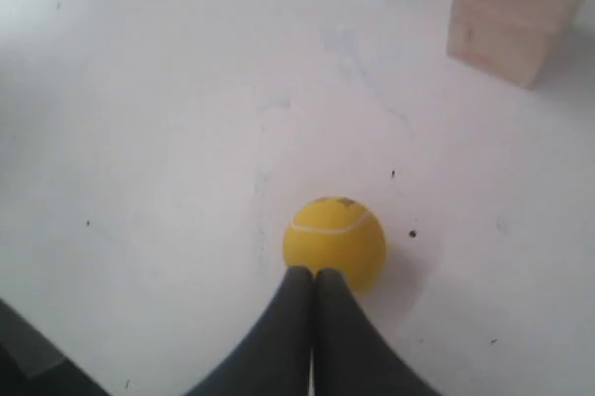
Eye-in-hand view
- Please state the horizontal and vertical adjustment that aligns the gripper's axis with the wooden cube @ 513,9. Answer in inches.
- 4.5in right; 2.5in up
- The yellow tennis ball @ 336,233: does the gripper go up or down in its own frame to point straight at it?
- down
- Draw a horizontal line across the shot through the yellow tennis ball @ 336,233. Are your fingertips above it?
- no
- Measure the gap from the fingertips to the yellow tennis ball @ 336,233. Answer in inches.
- 5.1in
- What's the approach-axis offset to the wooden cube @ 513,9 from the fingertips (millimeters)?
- 184mm
